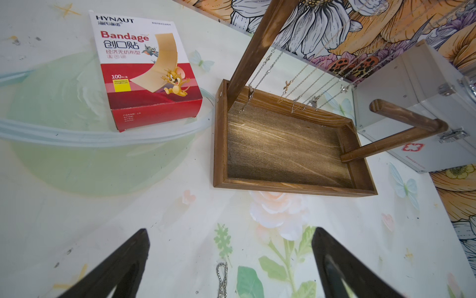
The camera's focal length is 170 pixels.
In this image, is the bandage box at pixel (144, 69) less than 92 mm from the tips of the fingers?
no
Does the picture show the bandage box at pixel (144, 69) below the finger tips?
no
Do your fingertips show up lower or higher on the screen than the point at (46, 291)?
higher
